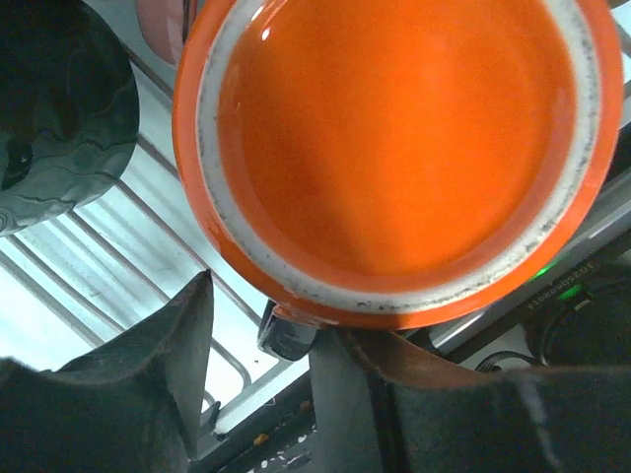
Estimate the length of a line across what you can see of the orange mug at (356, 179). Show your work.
Real size ≈ 7.8 cm
Opposite edges: (181, 179), (603, 179)
Size in the image = 603 - 181 = 422 px
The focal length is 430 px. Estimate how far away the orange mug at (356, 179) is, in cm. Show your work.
Depth = focal length * real size / size in the image = 430 * 7.8 / 422 = 7.9 cm
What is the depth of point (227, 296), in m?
0.237
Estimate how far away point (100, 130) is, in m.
0.144
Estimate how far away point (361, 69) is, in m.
0.077
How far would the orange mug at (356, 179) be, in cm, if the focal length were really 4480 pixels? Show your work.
Depth = focal length * real size / size in the image = 4480 * 7.8 / 422 = 82.8 cm
